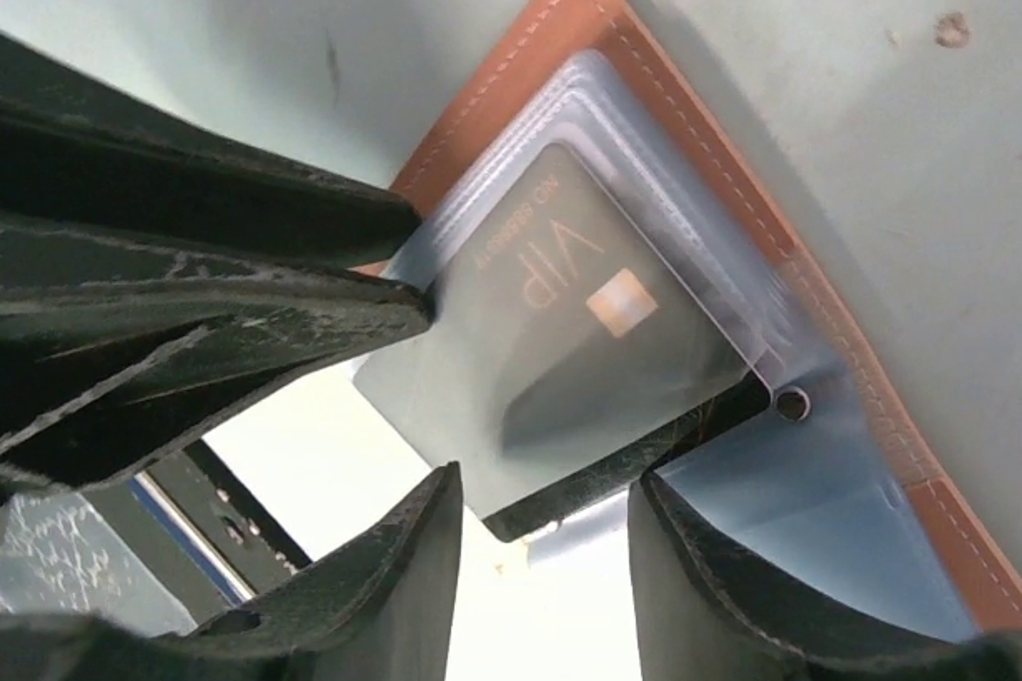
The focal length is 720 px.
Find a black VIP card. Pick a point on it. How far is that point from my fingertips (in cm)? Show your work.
Where the fingertips would meet: at (542, 481), depth: about 14.9 cm
Black VIP card: at (571, 357), depth: about 13.6 cm
Forward = object depth - fingertip depth = 13.6 - 14.9 = -1.3 cm
Right of the fingertips: about 0.6 cm
Down from the fingertips: about -2.5 cm
Total distance = sqrt(forward^2 + right^2 + down^2) = sqrt((-1.3)^2 + 0.6^2 + (-2.5)^2) = 2.9 cm
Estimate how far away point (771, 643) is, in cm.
6.5
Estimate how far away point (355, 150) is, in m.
0.159
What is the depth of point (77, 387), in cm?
12.5
